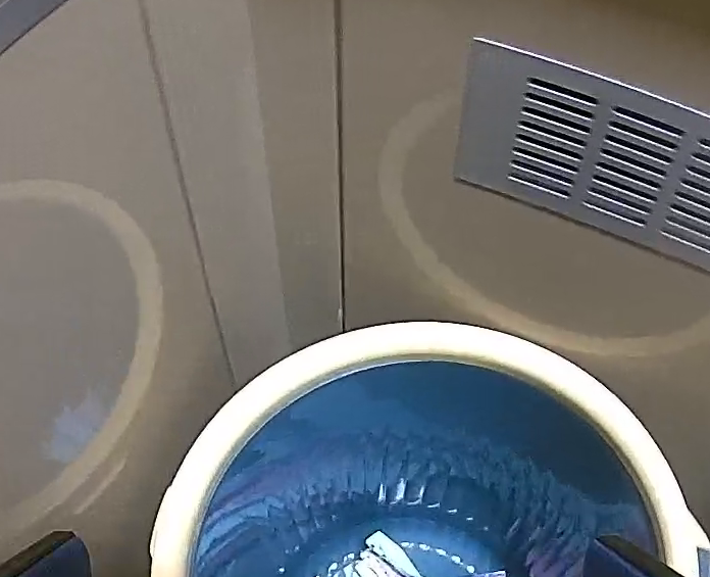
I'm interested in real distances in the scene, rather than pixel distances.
range the spot at pixel (534,252) to the spot at pixel (626,353):
82 millimeters
farther from lens, the spot at pixel (626,353) or the spot at pixel (434,556):
The spot at pixel (434,556)
dist the spot at pixel (208,41) to the spot at pixel (338,202):
125 millimeters
distance from camera to the spot at pixel (534,252):
375 millimeters
more distant: the spot at pixel (208,41) or the spot at pixel (547,376):
The spot at pixel (547,376)
the spot at pixel (587,291) depth value:
378 millimeters
distance camera to the spot at pixel (338,202):
407 millimeters
